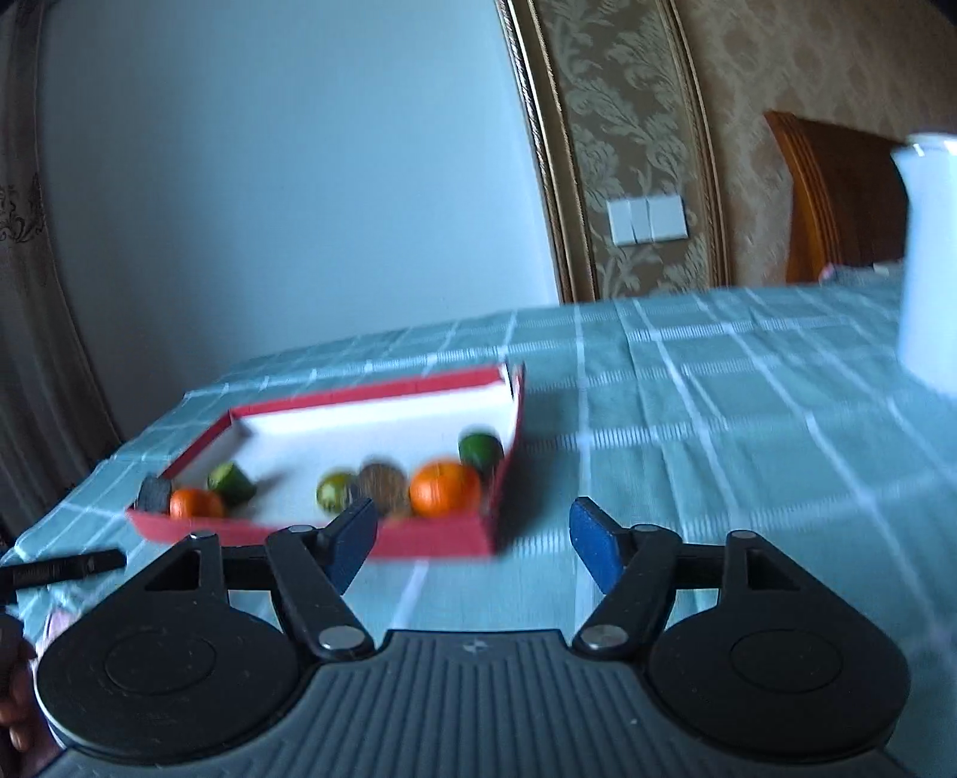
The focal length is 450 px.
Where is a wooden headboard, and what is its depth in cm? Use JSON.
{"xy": [832, 193], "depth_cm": 73.5}
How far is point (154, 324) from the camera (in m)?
0.89
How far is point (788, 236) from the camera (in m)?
0.89
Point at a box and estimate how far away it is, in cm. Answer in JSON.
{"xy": [290, 441], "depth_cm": 41.5}
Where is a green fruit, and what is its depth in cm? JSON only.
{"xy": [337, 490], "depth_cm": 27.9}
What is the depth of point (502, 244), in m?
0.90
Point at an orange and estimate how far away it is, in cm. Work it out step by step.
Location: (443, 487)
Opposite edges: (409, 492), (480, 482)
Size in the image = sqrt((480 - 409)^2 + (492 - 482)^2) = 72 px
True size: about 4.2 cm
Depth = focal length * true size / size in the image = 450 * 4.2 / 72 = 26.2 cm
